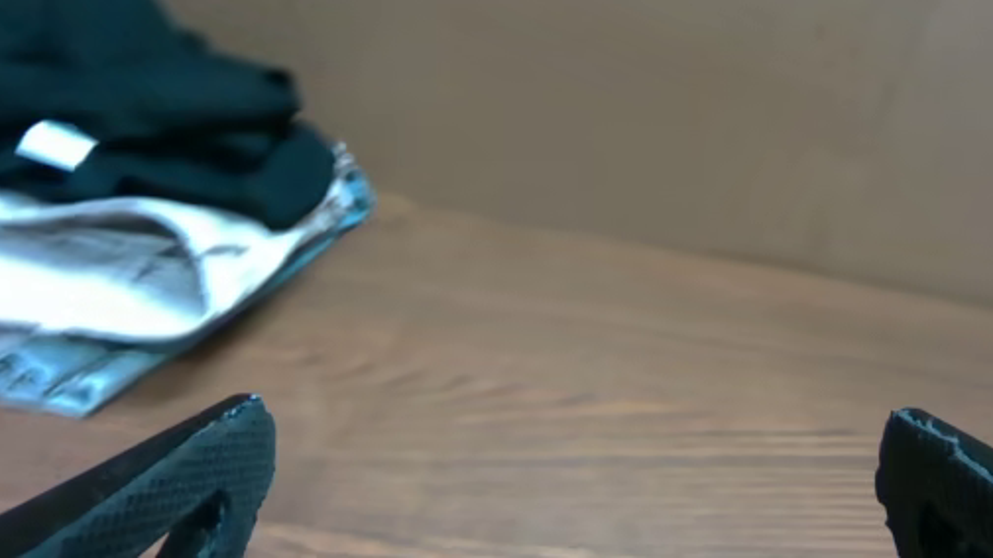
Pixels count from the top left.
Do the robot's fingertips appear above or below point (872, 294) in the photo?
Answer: below
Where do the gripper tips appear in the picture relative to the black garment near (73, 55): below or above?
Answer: below
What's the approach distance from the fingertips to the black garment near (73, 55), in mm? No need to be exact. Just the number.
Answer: 284
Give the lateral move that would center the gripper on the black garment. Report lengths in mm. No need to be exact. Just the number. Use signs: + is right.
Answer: -285
